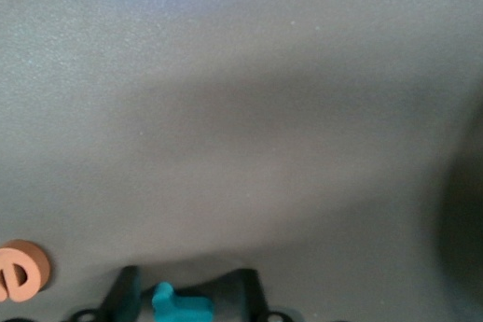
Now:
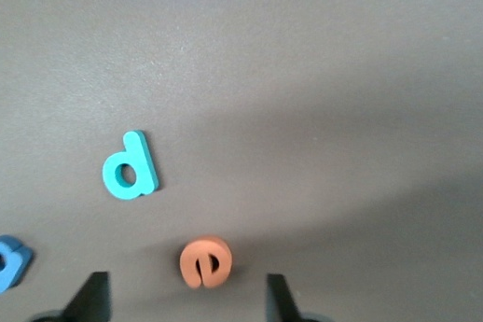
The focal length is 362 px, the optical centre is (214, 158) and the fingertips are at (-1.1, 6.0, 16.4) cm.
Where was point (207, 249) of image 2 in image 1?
[12, 258]
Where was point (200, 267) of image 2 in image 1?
[4, 278]
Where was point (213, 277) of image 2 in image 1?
[22, 290]
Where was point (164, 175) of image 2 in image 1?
out of view
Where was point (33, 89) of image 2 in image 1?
out of view
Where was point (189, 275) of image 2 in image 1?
out of view
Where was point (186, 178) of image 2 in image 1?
out of view
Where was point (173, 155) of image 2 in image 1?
out of view
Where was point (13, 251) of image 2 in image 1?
out of view
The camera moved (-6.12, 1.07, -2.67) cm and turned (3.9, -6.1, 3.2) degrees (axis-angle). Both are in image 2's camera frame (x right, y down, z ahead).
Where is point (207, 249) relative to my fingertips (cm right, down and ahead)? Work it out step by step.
Match in image 1: (12, 258)
Lens distortion: small
Corrected for the turn = (12, 258) rotated by (-3.9, 6.1, -3.2) degrees = (62, 289)
Disparity in x = 62 - 207 = -145 px
Pixels from centre = 62 - 214 = -152 px
Depth = (focal length × move right - pixels from centre × move ahead) / disparity = (362 × (-6.12) - (-152) × (-2.67)) / (-145) = (-2215.44 - 405.84) / (-145) = -2621.28 / (-145) = 18.1 cm
Right of the camera = (x - centre x) × depth / focal length = (207 - 214) × 18.1 / 362 = -0.4 cm
Down from the camera = (y - centre y) × depth / focal length = (249 - 158) × 18.1 / 362 = 4.6 cm
Offset = (right, down, depth) - fingertips = (-0.4, 4.6, 18.1) - (-1.1, 6.0, 16.4) = (0.7, -1.4, 1.7) cm
Is that point where the fingertips would close? no
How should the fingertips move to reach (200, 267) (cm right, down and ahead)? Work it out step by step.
Match in image 1: (4, 278)
Lens distortion: small
Corrected for the turn = (4, 278) rotated by (-3.9, 6.1, -3.2) degrees = (55, 309)
Disparity in x = 55 - 200 = -145 px
Pixels from centre = 55 - 214 = -159 px
Depth = (focal length × move right - pixels from centre × move ahead) / disparity = (362 × (-6.12) - (-159) × (-2.67)) / (-145) = (-2215.44 - 424.53) / (-145) = -2639.97 / (-145) = 18.2 cm
Right of the camera = (x - centre x) × depth / focal length = (200 - 214) × 18.2 / 362 = -0.7 cm
Down from the camera = (y - centre y) × depth / focal length = (267 - 158) × 18.2 / 362 = 5.5 cm
Offset = (right, down, depth) - fingertips = (-0.7, 5.5, 18.2) - (-1.1, 6.0, 16.4) = (0.4, -0.5, 1.8) cm
Is that point where the fingertips would close? no
